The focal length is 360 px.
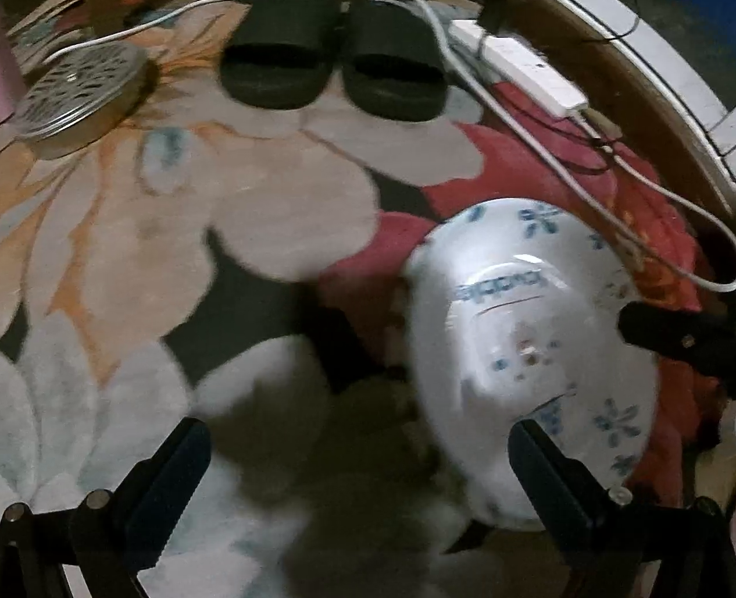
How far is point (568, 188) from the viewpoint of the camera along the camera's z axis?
0.29m

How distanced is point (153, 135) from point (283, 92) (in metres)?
0.10

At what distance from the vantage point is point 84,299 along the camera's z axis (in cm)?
16.6

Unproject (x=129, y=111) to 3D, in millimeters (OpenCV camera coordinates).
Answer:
(-199, -161, 222)

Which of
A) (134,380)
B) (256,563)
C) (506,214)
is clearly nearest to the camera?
(256,563)

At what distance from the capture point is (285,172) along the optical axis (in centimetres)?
22.6

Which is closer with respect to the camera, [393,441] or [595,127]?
[393,441]

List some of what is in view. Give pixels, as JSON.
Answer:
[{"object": "perforated metal lid", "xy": [80, 90]}]

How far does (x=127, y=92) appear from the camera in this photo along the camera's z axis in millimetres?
203

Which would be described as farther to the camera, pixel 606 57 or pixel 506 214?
pixel 606 57

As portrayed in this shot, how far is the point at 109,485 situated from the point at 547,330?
0.884 feet

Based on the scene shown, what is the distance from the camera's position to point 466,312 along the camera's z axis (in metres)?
0.19

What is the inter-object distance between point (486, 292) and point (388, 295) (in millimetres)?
57

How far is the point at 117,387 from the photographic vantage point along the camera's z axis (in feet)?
0.51

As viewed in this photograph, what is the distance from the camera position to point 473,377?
184 mm

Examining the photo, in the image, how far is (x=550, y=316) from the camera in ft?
0.66

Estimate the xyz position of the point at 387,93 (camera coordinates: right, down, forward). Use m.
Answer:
(0.015, -0.158, 0.243)

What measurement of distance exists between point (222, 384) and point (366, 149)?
0.19m
